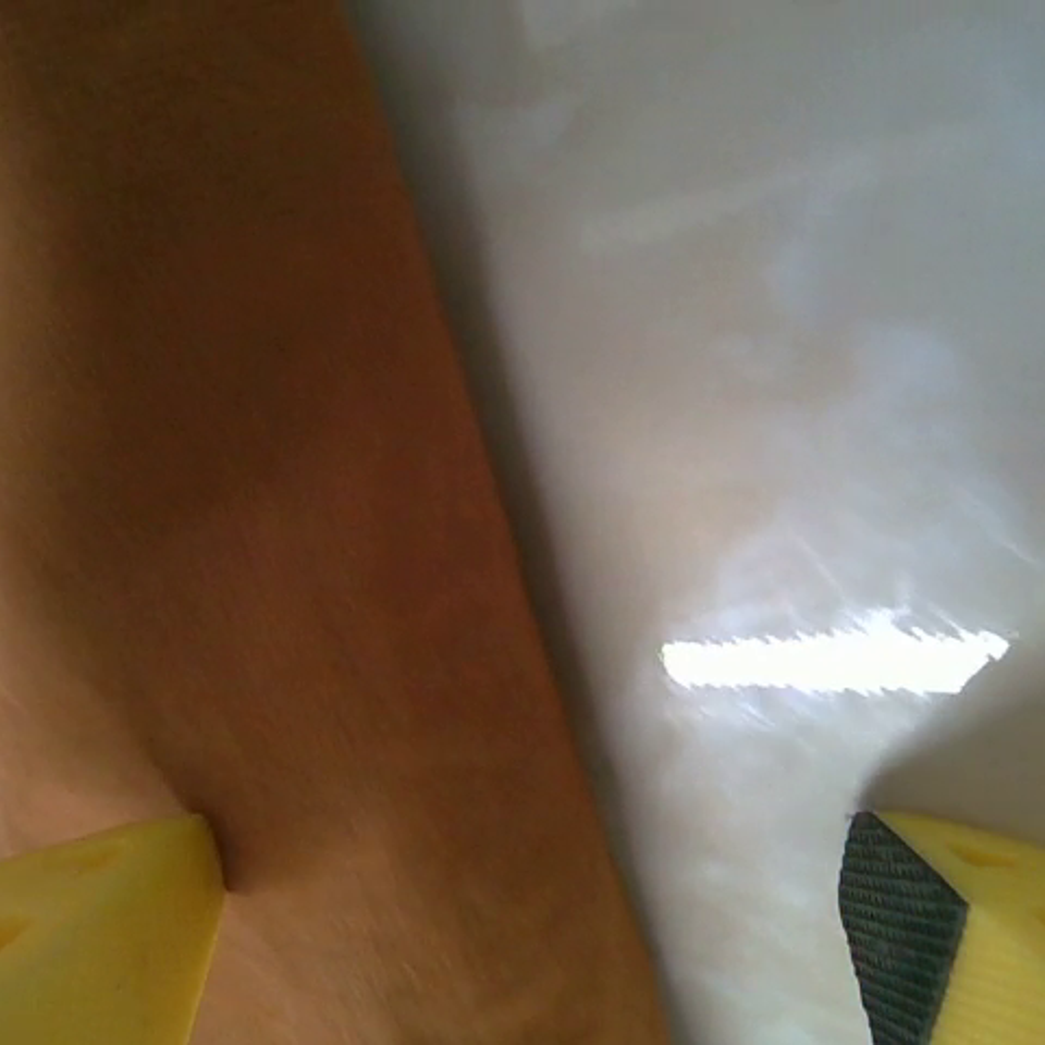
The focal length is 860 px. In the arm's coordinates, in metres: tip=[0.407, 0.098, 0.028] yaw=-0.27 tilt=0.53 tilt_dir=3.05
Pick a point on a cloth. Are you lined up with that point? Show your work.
Cloth: at (164, 436)
Going straight down, the gripper lands at: (606, 753)
Error right in the image ≈ -0.045 m
Error up in the image ≈ 0.040 m
Image right, in the arm's axes = (cos(yaw), sin(yaw)) = (cos(-0.27), sin(-0.27)) = (0.964, -0.267)
Image up, in the arm's axes = (-sin(yaw), cos(yaw)) = (0.267, 0.964)
Move = error right * image right + error up * image up = -0.045 * (0.964, -0.267) + 0.040 * (0.267, 0.964) = (-0.033, 0.051) m
New position = tip + move = (0.407, 0.098) + (-0.033, 0.051) = (0.374, 0.149) m
Distance to move = sqrt((-0.033)^2 + 0.051^2) = 0.061 m
Lined up (within 0.02 m)? 0.061 >= 0.02, so no
